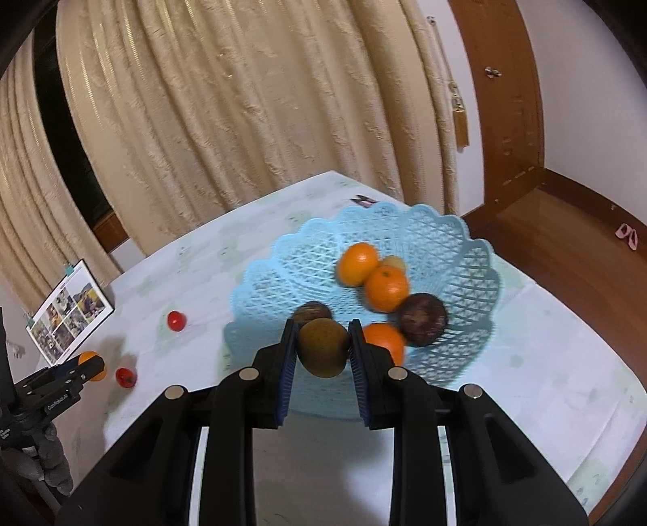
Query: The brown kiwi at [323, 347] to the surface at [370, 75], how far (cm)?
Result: 81.1 cm
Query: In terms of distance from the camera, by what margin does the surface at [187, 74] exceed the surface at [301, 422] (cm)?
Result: 33.3 cm
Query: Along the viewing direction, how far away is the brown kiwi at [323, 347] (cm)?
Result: 10.4 cm
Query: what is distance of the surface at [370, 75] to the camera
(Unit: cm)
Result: 59.7 cm
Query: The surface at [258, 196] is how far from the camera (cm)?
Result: 79.5 cm
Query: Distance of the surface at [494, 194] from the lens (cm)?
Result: 125.0 cm
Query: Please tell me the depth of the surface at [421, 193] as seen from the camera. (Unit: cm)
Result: 85.3 cm
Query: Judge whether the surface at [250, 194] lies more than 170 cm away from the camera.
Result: no
